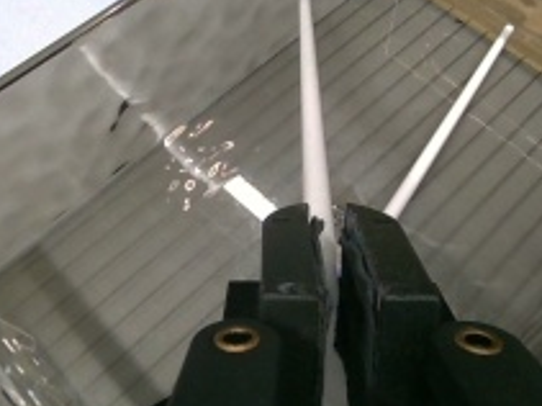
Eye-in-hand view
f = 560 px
At what distance from the camera does pixel column 535, row 170 appear?
A: 8.8 inches B: 16.8 inches
-> A
Depth difference? pixel column 466, row 21 vs. pixel column 157, row 191.
A: 0.8 inches B: 1.4 inches
-> B
camera to pixel column 355, row 50 distance pls
A: 9.8 inches B: 47.0 inches C: 21.5 inches D: 102.7 inches
-> A
